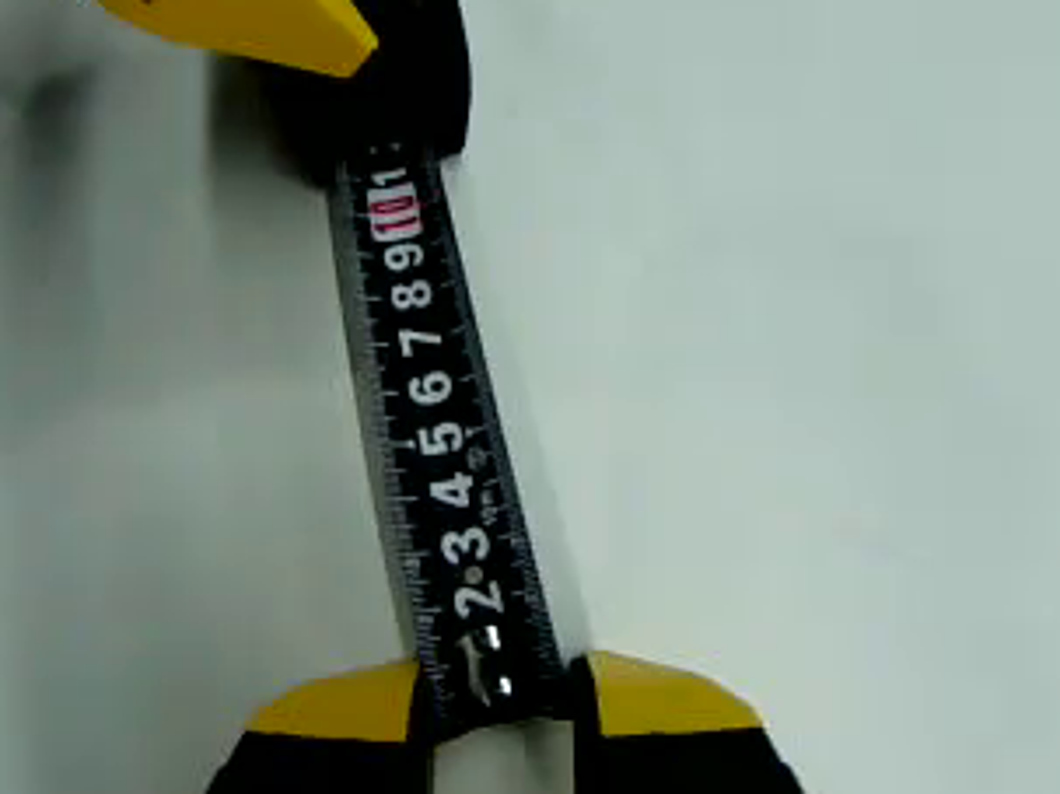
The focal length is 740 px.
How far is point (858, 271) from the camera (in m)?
0.159
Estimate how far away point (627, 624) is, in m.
0.129
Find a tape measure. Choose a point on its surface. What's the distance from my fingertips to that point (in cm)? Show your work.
Where the fingertips would meet: pixel (529, 649), depth ≈ 12.5 cm
Tape measure: pixel (446, 498), depth ≈ 12.5 cm
Forward = object depth − fingertip depth = 12.5 − 12.5 = 0.0 cm
Right of the fingertips ≈ -1.5 cm
Down from the fingertips ≈ -2.9 cm
Distance = √(forward² + right² + down²) = √(0.0² + (-1.5)² + (-2.9)²) = 3.3 cm
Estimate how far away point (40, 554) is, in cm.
13.5
